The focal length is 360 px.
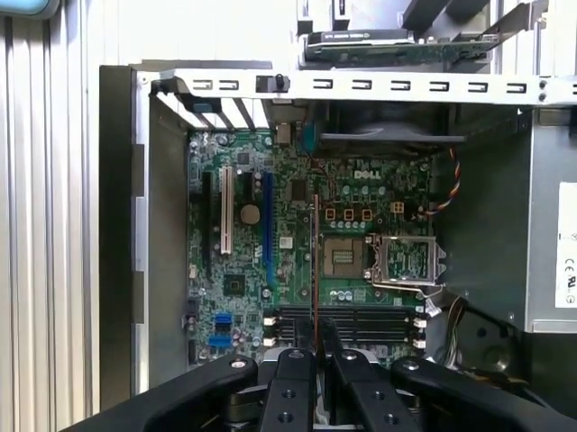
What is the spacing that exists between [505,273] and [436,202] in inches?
5.11

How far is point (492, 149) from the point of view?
0.258 meters

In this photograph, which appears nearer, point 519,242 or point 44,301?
point 519,242

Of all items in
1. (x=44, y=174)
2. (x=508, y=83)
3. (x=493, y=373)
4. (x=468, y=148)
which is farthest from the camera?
(x=44, y=174)

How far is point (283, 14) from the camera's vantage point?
36.4cm

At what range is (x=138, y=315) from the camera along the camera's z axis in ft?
0.703

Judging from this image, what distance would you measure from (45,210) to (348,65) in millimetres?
350

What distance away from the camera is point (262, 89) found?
203 millimetres

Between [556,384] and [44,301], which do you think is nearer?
[556,384]

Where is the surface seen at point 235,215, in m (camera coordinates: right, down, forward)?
(-0.054, -0.004, 0.360)

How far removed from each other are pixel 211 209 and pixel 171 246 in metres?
0.054

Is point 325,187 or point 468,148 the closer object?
point 468,148

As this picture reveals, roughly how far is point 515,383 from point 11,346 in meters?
0.524

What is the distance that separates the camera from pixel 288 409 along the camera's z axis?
82mm

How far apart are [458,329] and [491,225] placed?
0.160 m

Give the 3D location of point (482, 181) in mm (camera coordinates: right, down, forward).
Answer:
(149, -30, 272)

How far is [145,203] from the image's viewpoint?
0.212 metres

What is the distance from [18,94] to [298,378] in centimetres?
43.7

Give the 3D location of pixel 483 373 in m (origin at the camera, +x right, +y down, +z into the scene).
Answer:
(0.192, 0.152, 0.348)

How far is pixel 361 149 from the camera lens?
263 millimetres

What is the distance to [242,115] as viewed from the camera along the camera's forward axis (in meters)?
0.300

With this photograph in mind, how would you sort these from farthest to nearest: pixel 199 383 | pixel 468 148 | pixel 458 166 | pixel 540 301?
pixel 468 148
pixel 458 166
pixel 540 301
pixel 199 383

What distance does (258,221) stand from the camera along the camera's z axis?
1.185 ft
